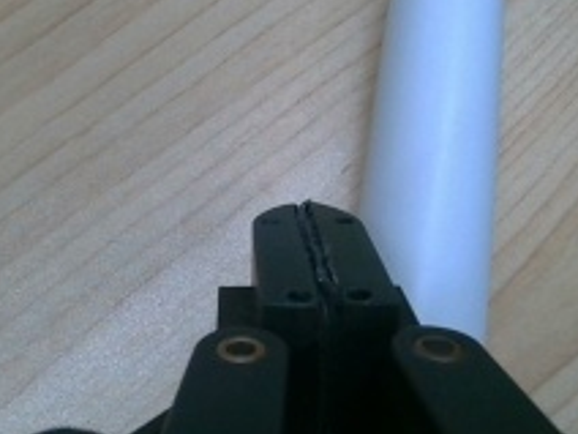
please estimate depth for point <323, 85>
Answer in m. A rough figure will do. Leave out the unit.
0.14
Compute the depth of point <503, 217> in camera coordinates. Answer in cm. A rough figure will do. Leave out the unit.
13
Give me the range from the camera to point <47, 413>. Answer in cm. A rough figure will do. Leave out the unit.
11
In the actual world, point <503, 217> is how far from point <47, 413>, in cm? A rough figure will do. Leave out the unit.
10
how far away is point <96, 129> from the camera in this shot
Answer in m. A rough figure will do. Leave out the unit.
0.13
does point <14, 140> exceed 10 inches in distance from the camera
no
